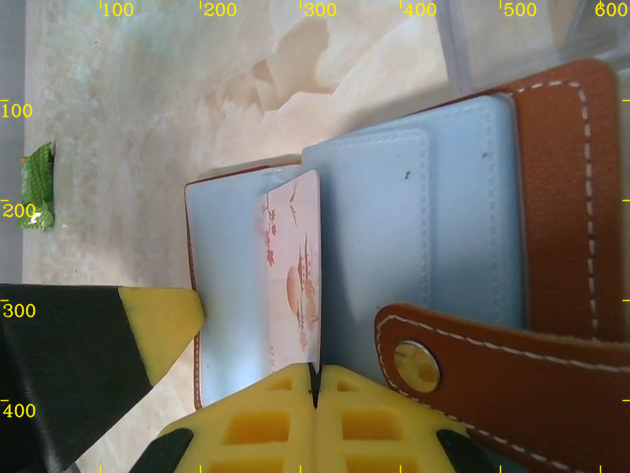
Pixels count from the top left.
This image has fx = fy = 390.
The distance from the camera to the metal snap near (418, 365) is 7 centimeters.
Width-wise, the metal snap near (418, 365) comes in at 1 centimeter.
